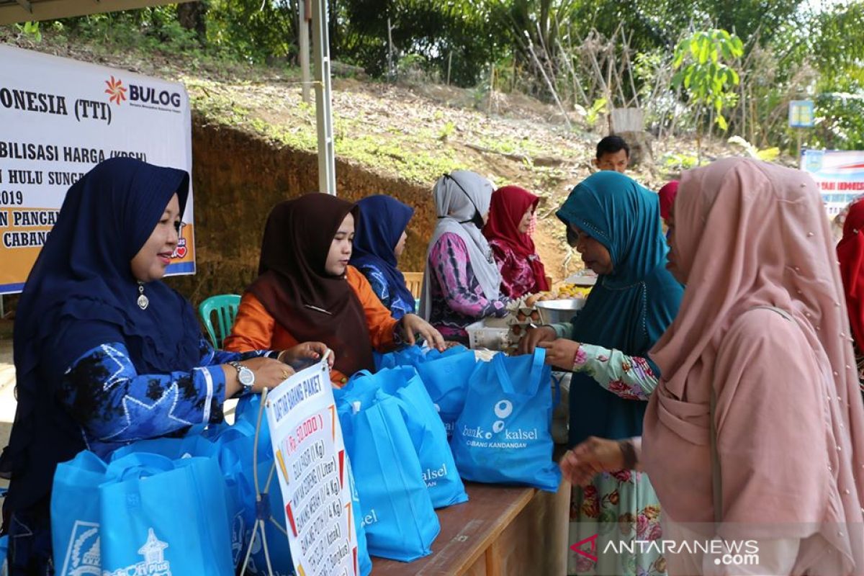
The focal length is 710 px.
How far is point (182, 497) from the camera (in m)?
1.411
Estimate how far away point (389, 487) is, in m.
1.578
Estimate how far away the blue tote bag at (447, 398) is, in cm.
207.6
